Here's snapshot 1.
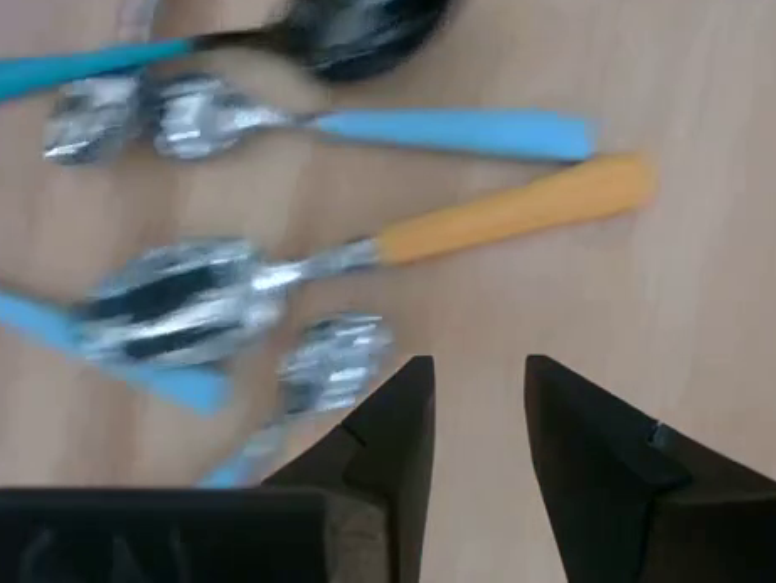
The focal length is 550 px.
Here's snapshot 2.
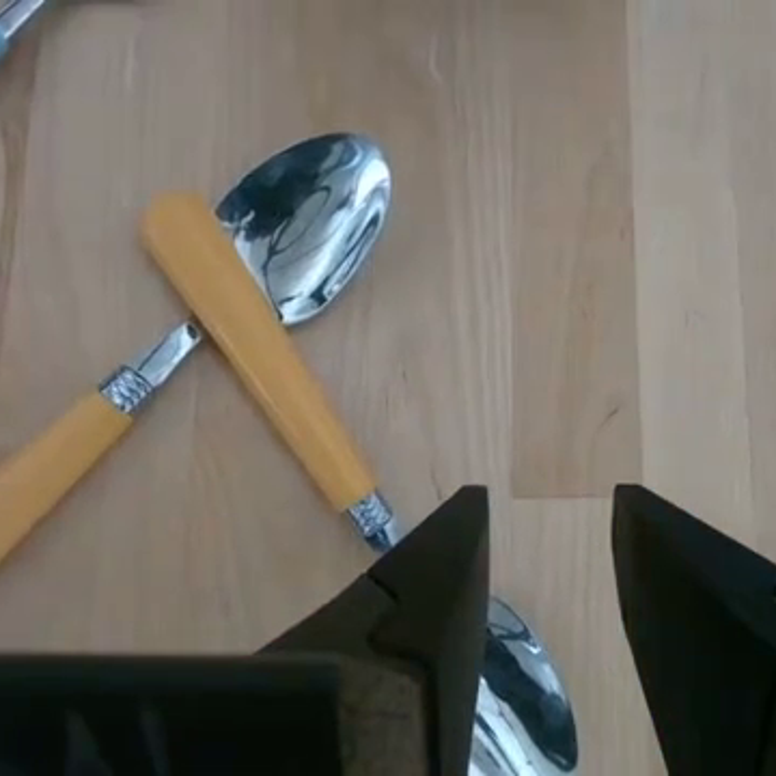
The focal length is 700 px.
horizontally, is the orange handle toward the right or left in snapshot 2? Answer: Left
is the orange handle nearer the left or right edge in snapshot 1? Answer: Right
